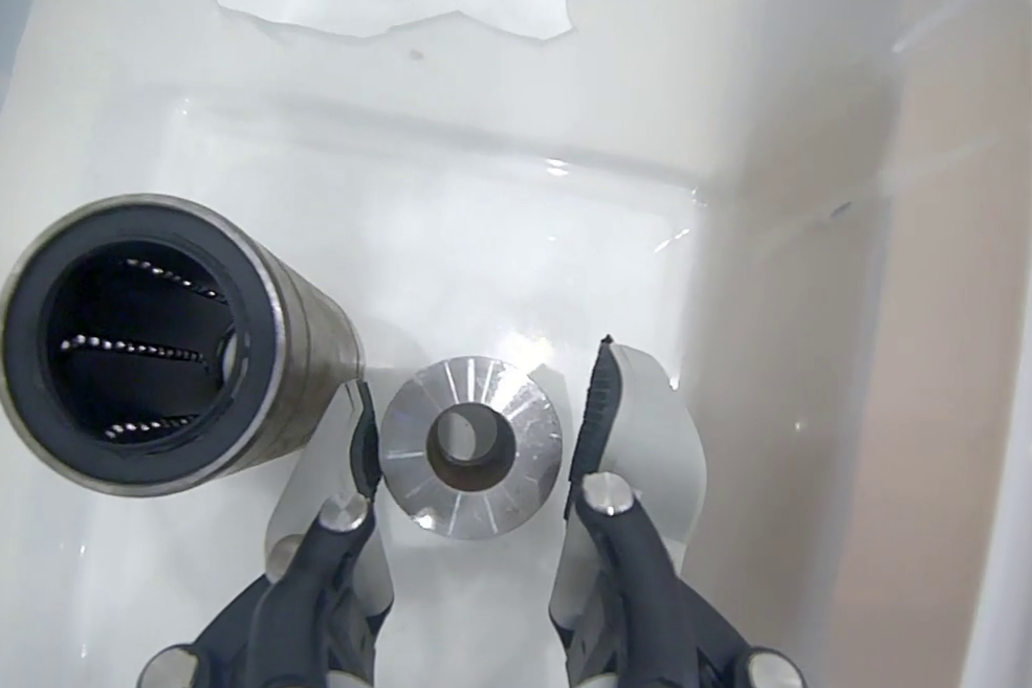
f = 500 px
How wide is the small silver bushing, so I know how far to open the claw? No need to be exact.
4 cm

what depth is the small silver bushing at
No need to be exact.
10 cm

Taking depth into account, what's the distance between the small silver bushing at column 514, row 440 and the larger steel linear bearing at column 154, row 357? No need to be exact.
8 cm

